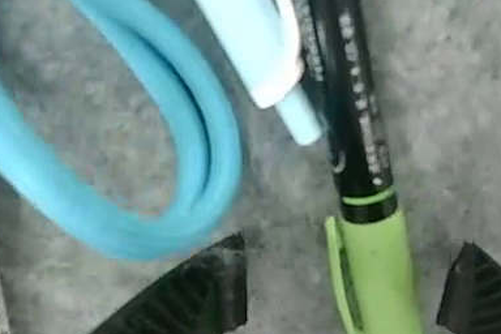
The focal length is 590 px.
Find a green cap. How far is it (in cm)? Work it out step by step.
Pixel: (372, 274)
Edge pixels: (336, 304), (415, 292)
Size in the image = sqrt((415 - 336)^2 + (304 - 292)^2) = 80 px
True size ≈ 1.6 cm
Depth = focal length * true size / size in the image = 590 * 1.6 / 80 = 11.8 cm
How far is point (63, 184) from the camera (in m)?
0.081
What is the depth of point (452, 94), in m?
0.112
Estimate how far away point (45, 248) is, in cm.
12.2
